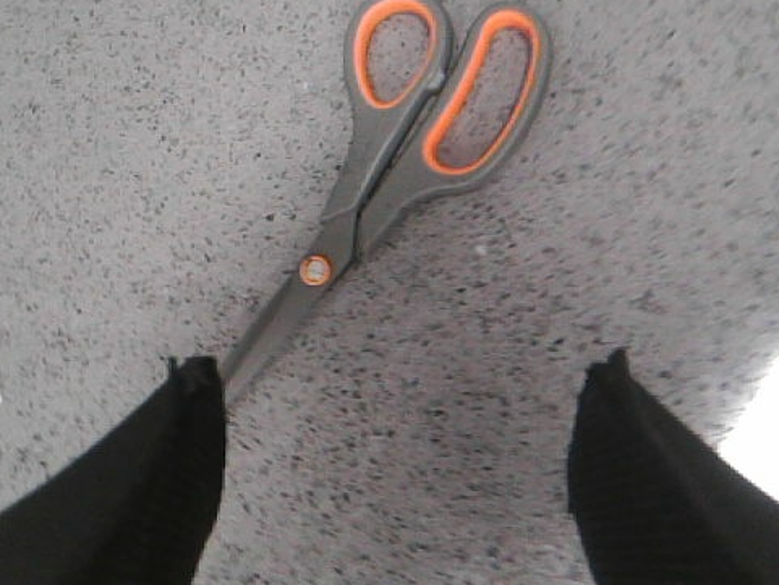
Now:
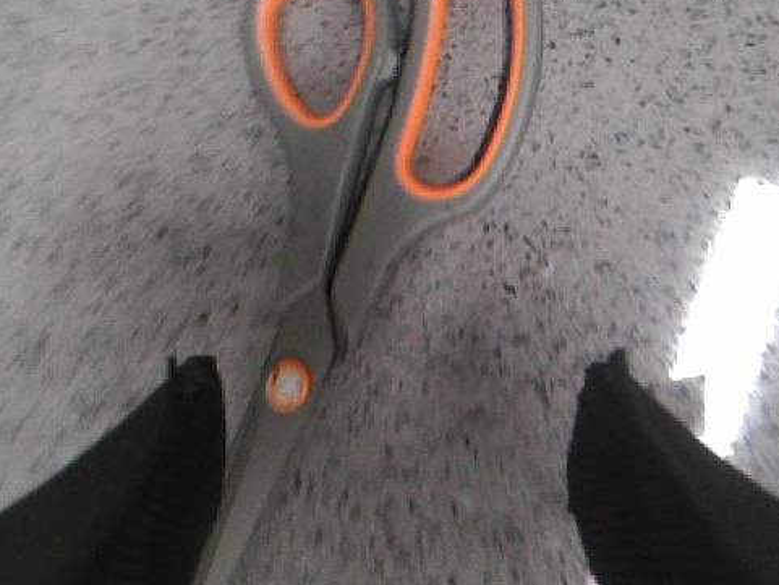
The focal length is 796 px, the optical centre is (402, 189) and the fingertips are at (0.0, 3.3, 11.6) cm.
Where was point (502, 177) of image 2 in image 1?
[493, 172]
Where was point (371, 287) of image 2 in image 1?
[386, 220]
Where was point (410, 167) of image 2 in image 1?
[434, 151]
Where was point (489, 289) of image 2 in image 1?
[467, 247]
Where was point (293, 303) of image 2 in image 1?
[332, 218]
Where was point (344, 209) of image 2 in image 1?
[381, 167]
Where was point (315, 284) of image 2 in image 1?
[349, 208]
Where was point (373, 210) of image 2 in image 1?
[401, 171]
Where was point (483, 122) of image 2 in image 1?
[492, 134]
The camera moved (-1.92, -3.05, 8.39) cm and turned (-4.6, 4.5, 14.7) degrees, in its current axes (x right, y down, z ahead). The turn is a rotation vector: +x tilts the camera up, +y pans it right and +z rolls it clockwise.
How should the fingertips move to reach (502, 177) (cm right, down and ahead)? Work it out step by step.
Match in image 1: (493, 172)
Lens distortion: small
Corrected for the turn = (493, 172) rotated by (4.6, -4.5, -14.7) degrees = (416, 94)
Disparity in x = 416 − 502 = -86 px
Pixels from centre = 416 − 402 = 14 px
Depth = (focal length × move right − pixels from centre × move ahead) / disparity = (796 × (-1.92) − 14 × 8.39) / (-86) = (-1528.32 − 117.46) / (-86) = -1645.78 / (-86) = 19.1 cm
Right of the camera = (x − centre x) × depth / focal length = (502 − 402) × 19.1 / 796 = 2.4 cm
Down from the camera = (y − centre y) × depth / focal length = (177 − 189) × 19.1 / 796 = -0.3 cm
Offset = (right, down, depth) − fingertips = (2.4, -0.3, 19.1) − (0.0, 3.3, 11.6) = (2.4, -3.6, 7.5) cm
Between the fingers? no
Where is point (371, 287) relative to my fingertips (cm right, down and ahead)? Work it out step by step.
Match in image 1: (386, 220)
Lens distortion: small
Corrected for the turn = (386, 220) rotated by (4.6, -4.5, -14.7) degrees = (324, 168)
Disparity in y = 168 − 287 = -119 px
Pixels from centre = 168 − 189 = -21 px
Depth = (focal length × move down − pixels from centre × move ahead) / disparity = (796 × (-3.05) − (-21) × 8.39) / (-119) = (-2427.8 − (-176.19)) / (-119) = -2251.61 / (-119) = 18.9 cm
Right of the camera = (x − centre x) × depth / focal length = (371 − 402) × 18.9 / 796 = -0.7 cm
Down from the camera = (y − centre y) × depth / focal length = (287 − 189) × 18.9 / 796 = 2.3 cm
Offset = (right, down, depth) − fingertips = (-0.7, 2.3, 18.9) − (0.0, 3.3, 11.6) = (-0.7, -1.0, 7.3) cm
Between the fingers? no
